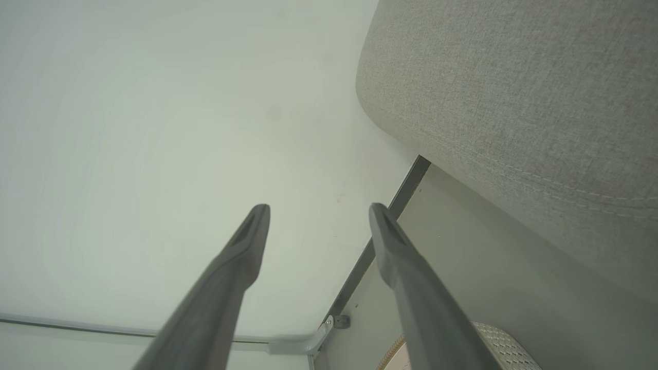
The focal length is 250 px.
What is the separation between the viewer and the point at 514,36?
16.5 cm

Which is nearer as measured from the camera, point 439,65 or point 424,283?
point 424,283

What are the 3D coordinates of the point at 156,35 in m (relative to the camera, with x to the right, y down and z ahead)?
(-0.308, -0.299, 0.424)

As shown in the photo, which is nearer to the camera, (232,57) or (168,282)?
(232,57)

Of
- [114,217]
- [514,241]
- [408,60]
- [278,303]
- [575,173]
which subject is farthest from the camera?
[278,303]

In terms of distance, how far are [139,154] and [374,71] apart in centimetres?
50.6

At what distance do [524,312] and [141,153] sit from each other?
79.7cm

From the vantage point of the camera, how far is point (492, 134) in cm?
18.5

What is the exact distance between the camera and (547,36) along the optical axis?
0.476 feet

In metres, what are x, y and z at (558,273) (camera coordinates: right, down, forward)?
(0.357, 0.108, 0.379)

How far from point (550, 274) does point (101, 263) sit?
100.1cm

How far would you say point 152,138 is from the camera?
0.513 meters

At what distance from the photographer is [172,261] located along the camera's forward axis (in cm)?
68.5

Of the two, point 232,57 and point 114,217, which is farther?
point 114,217

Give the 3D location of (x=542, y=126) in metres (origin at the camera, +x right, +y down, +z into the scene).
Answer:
(0.130, -0.049, 0.150)

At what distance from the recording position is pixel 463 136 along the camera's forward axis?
0.213 metres

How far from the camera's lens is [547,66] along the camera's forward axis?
0.146m

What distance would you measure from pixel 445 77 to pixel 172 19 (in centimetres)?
47.1

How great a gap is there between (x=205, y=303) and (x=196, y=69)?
21.13 inches

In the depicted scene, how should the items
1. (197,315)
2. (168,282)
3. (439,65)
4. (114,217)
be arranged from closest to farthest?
1. (197,315)
2. (439,65)
3. (114,217)
4. (168,282)

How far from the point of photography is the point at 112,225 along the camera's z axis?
1.951ft

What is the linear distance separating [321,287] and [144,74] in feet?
2.425

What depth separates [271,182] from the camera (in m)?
0.621
